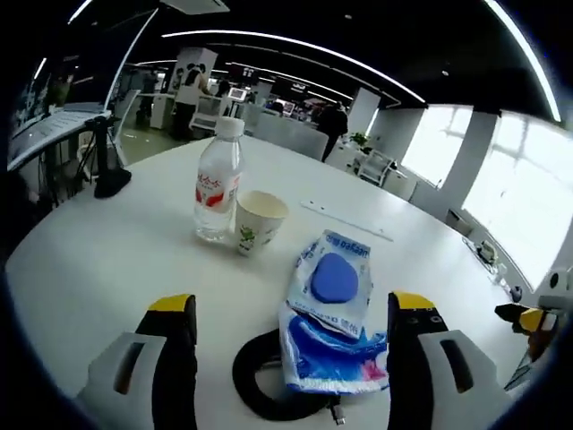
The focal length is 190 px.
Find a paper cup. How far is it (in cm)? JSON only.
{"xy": [271, 210], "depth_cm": 26.2}
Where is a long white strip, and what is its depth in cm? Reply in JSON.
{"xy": [343, 55], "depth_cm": 284.0}
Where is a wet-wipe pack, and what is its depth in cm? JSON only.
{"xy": [331, 284], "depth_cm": 25.8}
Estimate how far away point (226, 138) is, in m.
0.197
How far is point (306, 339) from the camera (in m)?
0.131
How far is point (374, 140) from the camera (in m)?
5.215
